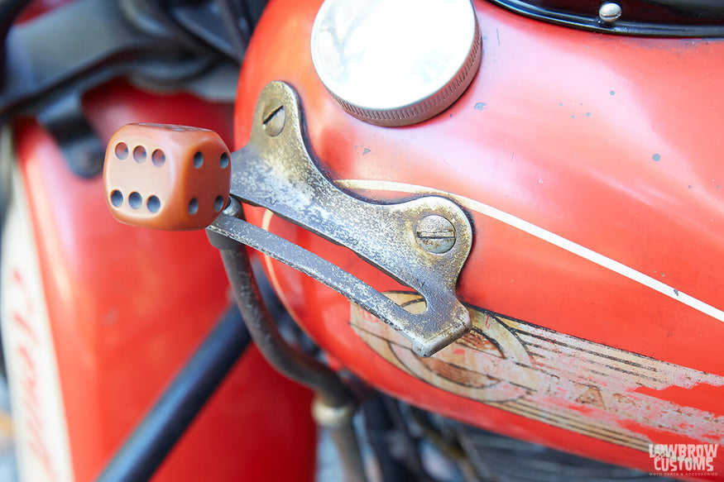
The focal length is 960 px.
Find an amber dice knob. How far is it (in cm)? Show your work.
Pixel: (166, 175)
Endpoints: (103, 170), (229, 180)
Apparent size = √((229 - 103)² + (180 - 170)²) = 126 px
Physical size ≈ 4.2 cm
Depth = focal length × physical size / apparent size = 960 × 4.2 / 126 = 32.0 cm
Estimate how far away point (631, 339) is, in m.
0.335
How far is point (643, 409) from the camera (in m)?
0.353
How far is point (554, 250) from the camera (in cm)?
33.2
